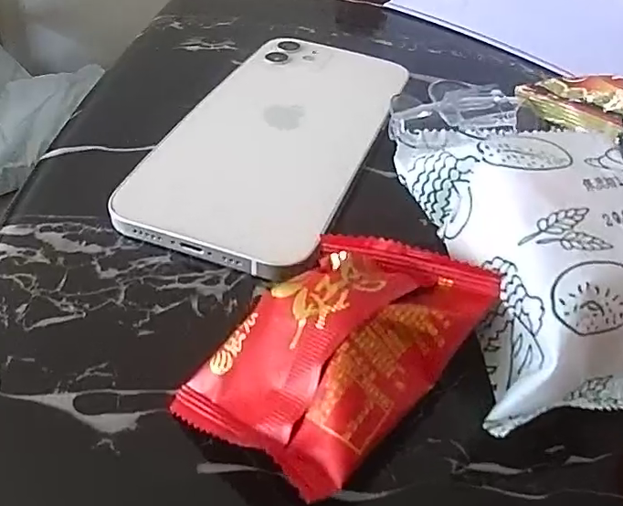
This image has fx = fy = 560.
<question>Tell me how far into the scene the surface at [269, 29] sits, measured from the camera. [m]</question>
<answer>0.292 metres</answer>
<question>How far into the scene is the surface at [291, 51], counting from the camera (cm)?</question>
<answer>25.4 centimetres</answer>
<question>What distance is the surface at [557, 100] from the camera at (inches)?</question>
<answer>8.2 inches</answer>
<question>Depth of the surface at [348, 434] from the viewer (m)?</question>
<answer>0.106 metres</answer>
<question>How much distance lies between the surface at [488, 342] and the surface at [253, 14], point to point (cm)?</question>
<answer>24.5 centimetres</answer>
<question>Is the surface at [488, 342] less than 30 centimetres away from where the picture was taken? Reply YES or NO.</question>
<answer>YES</answer>
